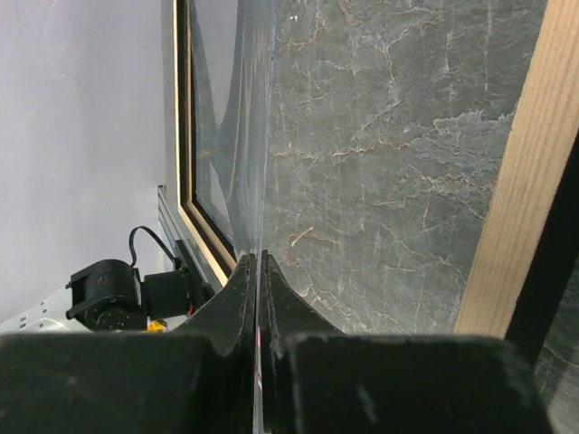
Q: Give an estimate of the distance between the point at (531,155) and the point at (561,356). Give it in cm. Number only.
A: 6.0
Q: Distance between the point at (511,106) and the point at (529,174) please
Give it in cm. Number only.
A: 3.3
Q: Tell me the distance from the viewpoint to the point at (529,174). Give it in cm. Number only.
A: 10.0
Q: in the picture how much farther away the point at (243,86) is than the point at (561,356)
Give it in cm. Number only.
A: 19.8
Q: Is the point at (531,155) in excess of 20 cm from the lens?
A: No.
Q: I'd like to know the distance between the point at (503,253) and the point at (243,86). Give it in cm. Number only.
A: 25.4
Q: What's the camera's distance to the point at (346,250) (cm)? Number only.
A: 20.7
Q: I'd like the distance from the camera to the point at (503,253). Give it in cm. Number only.
A: 10.8
